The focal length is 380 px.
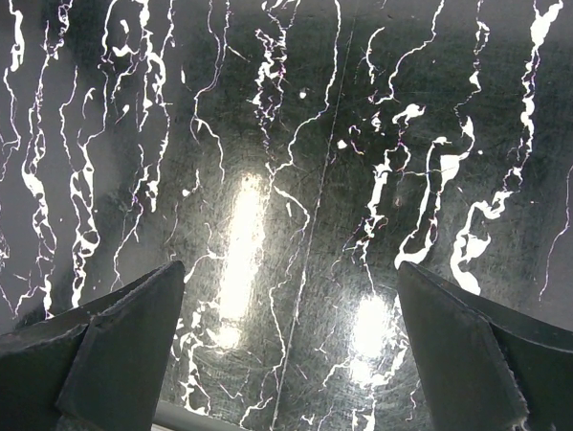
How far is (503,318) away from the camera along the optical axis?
87 millimetres

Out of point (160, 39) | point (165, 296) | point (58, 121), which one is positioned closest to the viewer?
point (165, 296)

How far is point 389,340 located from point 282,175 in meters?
0.15

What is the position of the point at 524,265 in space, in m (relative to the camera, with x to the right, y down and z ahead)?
(0.171, 0.036, 0.263)

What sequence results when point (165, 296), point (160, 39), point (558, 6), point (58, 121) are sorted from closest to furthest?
point (165, 296) < point (558, 6) < point (160, 39) < point (58, 121)

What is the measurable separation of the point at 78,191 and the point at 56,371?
0.32 meters

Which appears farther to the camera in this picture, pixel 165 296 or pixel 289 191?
pixel 289 191

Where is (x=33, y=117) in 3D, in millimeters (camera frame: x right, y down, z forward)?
(-234, -90, 348)

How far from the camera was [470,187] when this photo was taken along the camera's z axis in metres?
0.27

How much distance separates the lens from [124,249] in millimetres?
339

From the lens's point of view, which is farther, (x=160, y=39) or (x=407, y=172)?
(x=160, y=39)

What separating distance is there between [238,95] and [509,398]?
277 mm

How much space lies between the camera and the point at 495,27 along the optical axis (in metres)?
0.26

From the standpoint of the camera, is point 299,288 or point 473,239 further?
point 299,288

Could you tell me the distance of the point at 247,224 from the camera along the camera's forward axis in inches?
12.18

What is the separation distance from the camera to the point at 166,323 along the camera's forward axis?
0.427ft

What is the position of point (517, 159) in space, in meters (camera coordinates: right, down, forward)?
(0.162, -0.039, 0.259)

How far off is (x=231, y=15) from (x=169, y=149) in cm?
11.8

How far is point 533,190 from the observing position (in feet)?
0.85

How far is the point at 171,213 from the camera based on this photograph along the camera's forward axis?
1.065 ft

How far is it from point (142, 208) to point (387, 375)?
250 mm

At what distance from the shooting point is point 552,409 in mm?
61

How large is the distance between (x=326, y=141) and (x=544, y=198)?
160 millimetres
